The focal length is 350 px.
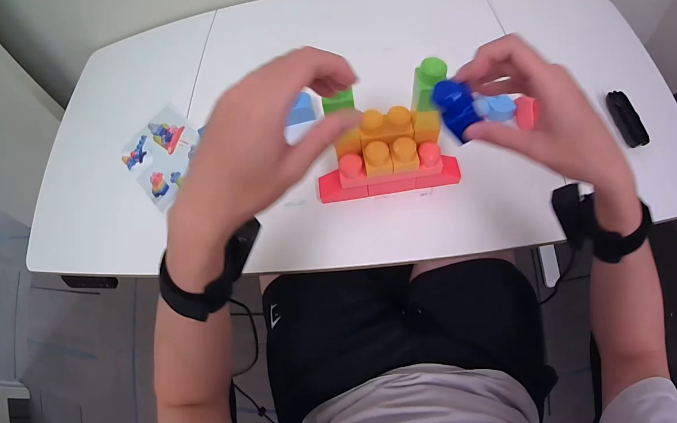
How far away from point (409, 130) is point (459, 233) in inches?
6.54

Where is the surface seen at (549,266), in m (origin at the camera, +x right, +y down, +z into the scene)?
(0.754, 0.205, 1.089)

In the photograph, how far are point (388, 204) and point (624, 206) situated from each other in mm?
309

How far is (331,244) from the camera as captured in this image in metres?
0.49

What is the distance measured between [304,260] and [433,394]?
0.825ft

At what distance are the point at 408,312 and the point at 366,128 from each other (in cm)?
27.4

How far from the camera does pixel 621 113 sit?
1.528 feet

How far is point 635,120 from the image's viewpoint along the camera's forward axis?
1.470ft

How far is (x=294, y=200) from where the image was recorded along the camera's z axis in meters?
0.49

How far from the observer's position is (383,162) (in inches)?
16.12

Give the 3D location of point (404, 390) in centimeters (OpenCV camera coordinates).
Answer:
(7.7, 21.4, 37.6)

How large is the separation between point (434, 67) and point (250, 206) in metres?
0.22

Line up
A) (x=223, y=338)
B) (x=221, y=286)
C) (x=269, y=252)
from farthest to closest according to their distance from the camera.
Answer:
(x=269, y=252)
(x=223, y=338)
(x=221, y=286)

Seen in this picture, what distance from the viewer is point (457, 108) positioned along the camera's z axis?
10.07 inches

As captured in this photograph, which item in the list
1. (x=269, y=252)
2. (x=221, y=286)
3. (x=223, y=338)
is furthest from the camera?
(x=269, y=252)

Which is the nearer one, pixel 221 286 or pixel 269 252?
pixel 221 286

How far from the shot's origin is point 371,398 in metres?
0.38

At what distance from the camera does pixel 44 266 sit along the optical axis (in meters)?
0.53

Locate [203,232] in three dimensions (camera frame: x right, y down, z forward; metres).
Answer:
(-0.092, 0.015, 0.229)

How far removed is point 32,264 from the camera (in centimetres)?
53.1

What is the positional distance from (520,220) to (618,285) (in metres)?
0.20
